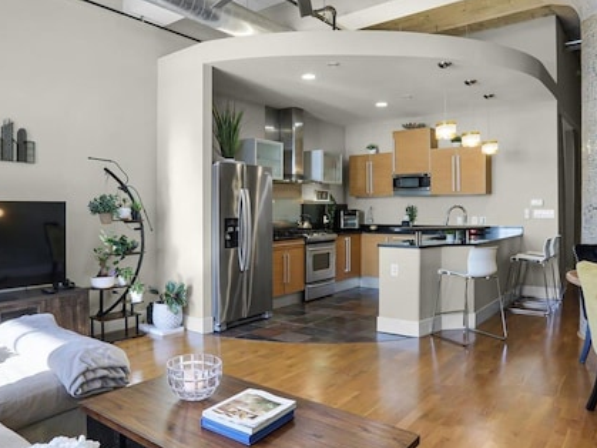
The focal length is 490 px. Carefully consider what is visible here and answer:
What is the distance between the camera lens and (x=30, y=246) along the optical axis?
410cm

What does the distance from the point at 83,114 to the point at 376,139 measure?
200 inches

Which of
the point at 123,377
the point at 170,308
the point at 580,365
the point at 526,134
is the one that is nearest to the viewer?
the point at 123,377

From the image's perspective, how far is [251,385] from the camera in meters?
2.21

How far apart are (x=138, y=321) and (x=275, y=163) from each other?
2.91 meters

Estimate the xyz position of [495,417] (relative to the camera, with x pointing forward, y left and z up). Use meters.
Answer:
(3.13, -1.18, -1.17)

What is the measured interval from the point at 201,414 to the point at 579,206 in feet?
29.7

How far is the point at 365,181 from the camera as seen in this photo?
8348 mm

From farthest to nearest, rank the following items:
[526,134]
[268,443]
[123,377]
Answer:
[526,134]
[123,377]
[268,443]

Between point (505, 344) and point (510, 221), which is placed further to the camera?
point (510, 221)

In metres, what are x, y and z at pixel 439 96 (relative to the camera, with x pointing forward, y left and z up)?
(6.49, -1.81, 1.66)

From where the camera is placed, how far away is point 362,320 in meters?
5.72

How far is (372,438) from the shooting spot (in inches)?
68.6

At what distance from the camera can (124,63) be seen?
5180 millimetres

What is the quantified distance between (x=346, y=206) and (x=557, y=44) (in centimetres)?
391

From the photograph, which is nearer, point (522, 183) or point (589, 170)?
point (589, 170)

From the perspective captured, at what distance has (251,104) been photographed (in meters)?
6.86

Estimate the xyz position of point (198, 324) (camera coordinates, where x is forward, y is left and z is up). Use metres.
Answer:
(5.10, 1.05, -1.05)

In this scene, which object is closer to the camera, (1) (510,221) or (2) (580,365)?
(2) (580,365)

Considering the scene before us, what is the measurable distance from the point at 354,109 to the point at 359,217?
7.13ft

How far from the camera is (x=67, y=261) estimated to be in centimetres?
472

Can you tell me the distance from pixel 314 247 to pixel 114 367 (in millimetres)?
4739

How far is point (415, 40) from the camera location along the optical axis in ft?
15.7
